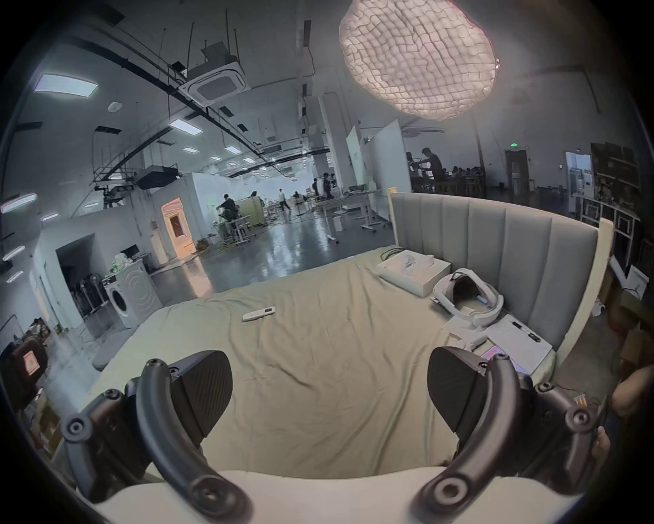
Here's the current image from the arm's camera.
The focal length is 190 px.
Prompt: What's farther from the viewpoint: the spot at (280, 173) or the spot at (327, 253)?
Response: The spot at (280, 173)

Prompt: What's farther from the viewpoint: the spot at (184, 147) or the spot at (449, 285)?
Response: The spot at (184, 147)

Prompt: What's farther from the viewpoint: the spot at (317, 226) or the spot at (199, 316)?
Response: The spot at (317, 226)

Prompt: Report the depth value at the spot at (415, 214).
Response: ~0.93 m

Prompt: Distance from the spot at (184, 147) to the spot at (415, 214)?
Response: ~8.44 m

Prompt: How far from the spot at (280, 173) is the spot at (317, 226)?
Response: ~3.16 m

